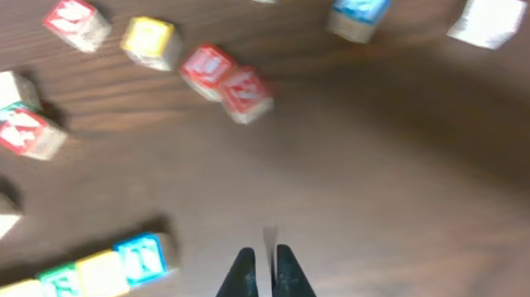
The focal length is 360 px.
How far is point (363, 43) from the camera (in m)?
0.315
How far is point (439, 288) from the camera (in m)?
0.269
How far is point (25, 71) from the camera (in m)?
0.325
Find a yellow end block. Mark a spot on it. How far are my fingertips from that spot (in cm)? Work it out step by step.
Where the fingertips would meet: at (260, 282), depth ≈ 9.5 cm
Yellow end block: at (101, 268), depth ≈ 25.5 cm
Forward = object depth - fingertip depth = 25.5 - 9.5 = 16.0 cm
Right of the fingertips ≈ -11.5 cm
Down from the fingertips ≈ 4.9 cm
Straight-line distance = sqrt(forward^2 + right^2 + down^2) = sqrt(16.0^2 + (-11.5)^2 + 4.9^2) = 20.3 cm
